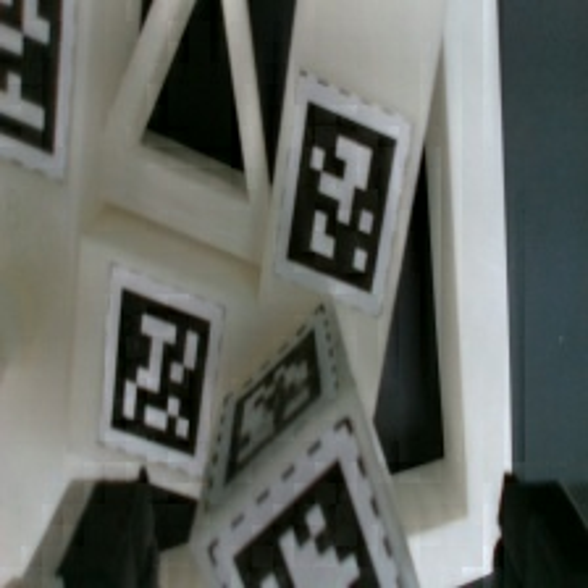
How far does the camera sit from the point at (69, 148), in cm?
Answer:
9.1 centimetres
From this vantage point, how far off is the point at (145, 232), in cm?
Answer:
10.0 centimetres
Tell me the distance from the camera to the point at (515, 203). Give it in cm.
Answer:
19.2 centimetres
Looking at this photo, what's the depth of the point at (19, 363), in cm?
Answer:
9.9 centimetres
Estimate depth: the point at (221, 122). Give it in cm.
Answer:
18.2 centimetres
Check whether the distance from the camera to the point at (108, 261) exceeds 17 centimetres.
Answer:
No
